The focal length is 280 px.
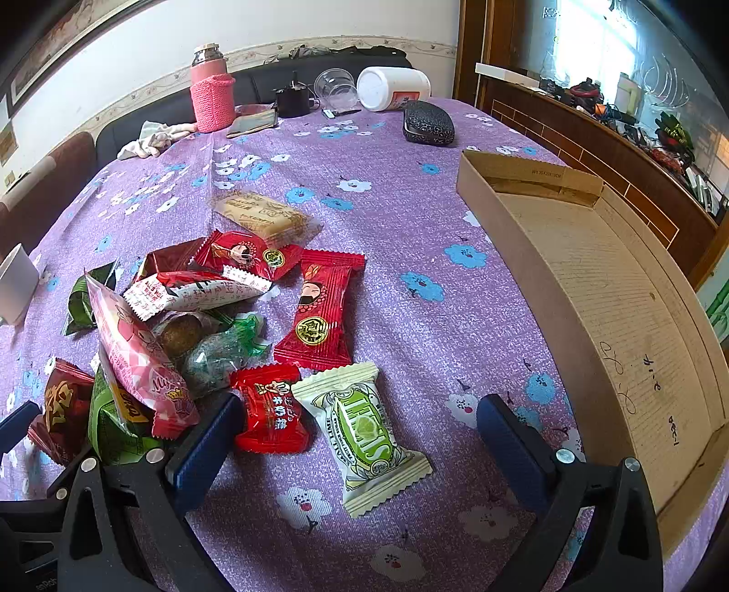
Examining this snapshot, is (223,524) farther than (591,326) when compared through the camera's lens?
No

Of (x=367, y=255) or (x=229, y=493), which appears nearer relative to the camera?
(x=229, y=493)

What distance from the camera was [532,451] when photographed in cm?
6.5

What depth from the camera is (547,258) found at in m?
0.169

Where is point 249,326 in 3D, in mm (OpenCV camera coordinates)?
(-53, 6, 127)

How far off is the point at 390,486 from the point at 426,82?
553 millimetres

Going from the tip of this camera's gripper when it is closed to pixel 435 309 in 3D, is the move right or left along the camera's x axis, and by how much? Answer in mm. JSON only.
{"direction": "right", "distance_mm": 39}

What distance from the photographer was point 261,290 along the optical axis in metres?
0.153

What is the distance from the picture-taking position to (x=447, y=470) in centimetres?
9.6

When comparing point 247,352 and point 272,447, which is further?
point 247,352

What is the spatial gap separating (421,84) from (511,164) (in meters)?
0.304

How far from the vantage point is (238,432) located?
97 mm

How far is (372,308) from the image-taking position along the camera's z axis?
0.471 ft

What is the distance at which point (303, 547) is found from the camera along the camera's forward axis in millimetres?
77

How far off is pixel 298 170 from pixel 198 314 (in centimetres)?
17.8

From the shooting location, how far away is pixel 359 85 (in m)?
0.365

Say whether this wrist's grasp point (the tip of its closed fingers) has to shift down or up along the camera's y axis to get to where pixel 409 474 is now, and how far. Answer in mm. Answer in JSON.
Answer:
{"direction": "down", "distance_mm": 24}

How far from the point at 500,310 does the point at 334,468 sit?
118 mm

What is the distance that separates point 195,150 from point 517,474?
1.662 ft

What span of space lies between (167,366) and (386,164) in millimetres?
250

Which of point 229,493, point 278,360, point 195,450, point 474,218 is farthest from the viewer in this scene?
point 474,218

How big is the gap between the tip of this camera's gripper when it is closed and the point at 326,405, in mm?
33

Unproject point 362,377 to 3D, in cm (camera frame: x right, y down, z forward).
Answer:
(0.1, 2.5, 10.8)

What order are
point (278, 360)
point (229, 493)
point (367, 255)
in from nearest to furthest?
1. point (229, 493)
2. point (278, 360)
3. point (367, 255)

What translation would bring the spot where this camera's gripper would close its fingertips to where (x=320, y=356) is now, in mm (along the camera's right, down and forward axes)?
(-18, -18, -10)

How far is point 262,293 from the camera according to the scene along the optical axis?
0.150 meters

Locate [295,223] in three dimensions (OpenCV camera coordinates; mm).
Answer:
(-41, -58, 169)
